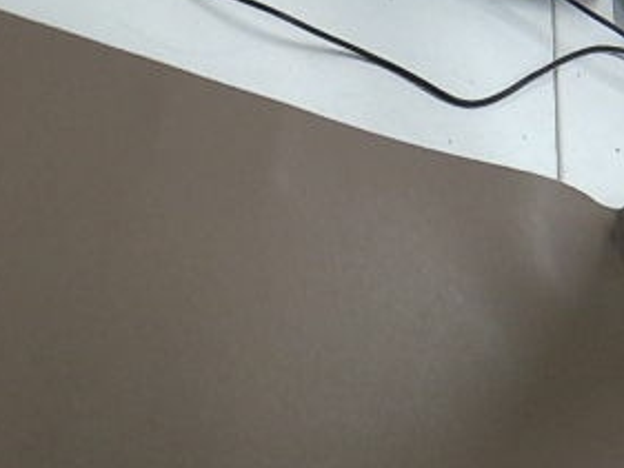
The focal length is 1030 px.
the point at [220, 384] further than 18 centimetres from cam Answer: Yep.
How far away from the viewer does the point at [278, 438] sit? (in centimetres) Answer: 27.8 centimetres.
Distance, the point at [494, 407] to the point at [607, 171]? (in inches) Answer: 10.4 inches.
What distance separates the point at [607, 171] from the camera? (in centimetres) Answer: 53.8 centimetres.
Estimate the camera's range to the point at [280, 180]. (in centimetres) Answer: 32.7 centimetres.
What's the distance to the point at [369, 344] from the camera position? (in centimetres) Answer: 30.5 centimetres.
